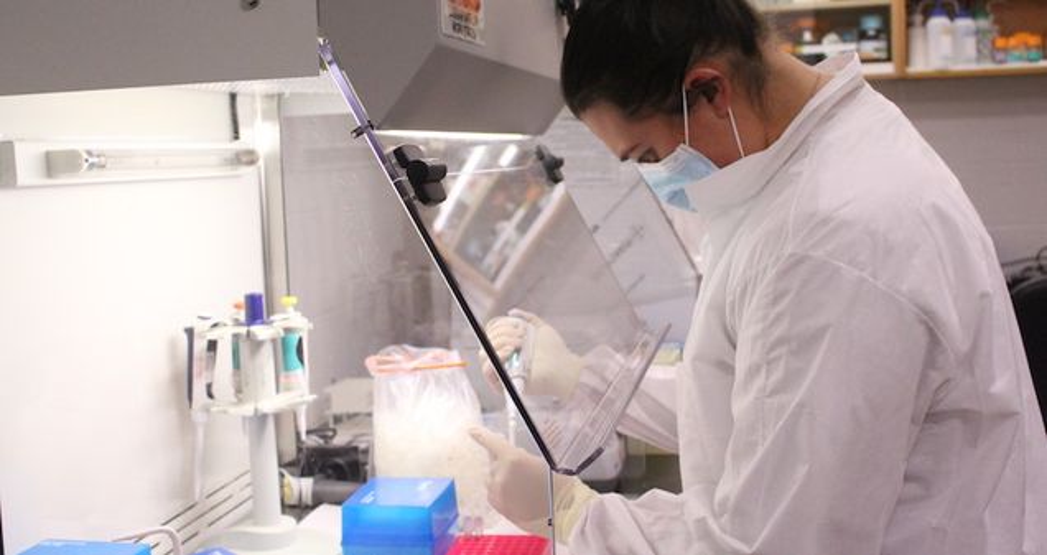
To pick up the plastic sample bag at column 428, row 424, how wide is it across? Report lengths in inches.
6.0 inches
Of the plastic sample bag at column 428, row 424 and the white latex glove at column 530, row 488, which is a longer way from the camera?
the plastic sample bag
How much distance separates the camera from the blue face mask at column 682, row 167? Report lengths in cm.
162.0 centimeters
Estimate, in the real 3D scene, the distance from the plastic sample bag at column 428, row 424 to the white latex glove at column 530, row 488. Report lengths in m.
0.345 meters
